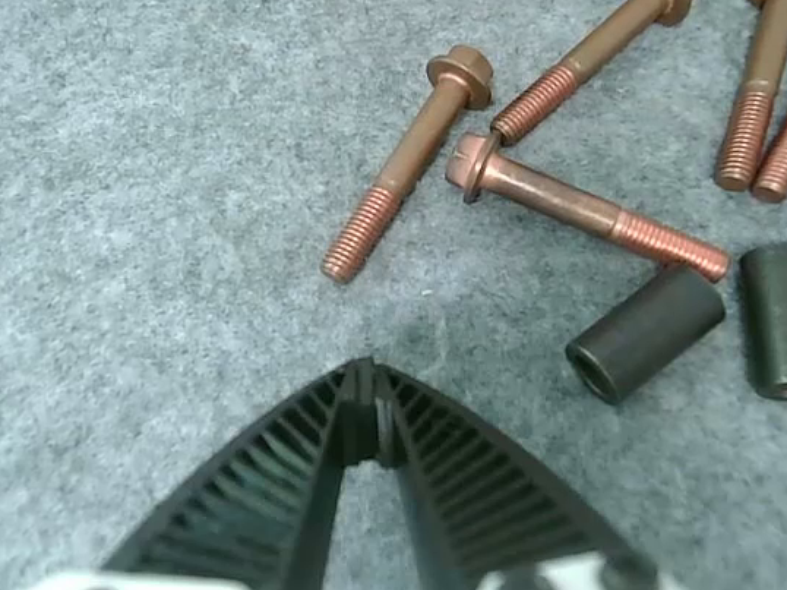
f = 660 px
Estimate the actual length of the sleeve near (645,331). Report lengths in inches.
1.4in
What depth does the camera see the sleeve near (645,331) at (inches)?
5.9in
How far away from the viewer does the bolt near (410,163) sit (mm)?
179mm
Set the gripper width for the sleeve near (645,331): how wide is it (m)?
0.017m
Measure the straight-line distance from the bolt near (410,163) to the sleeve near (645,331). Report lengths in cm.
7.4cm
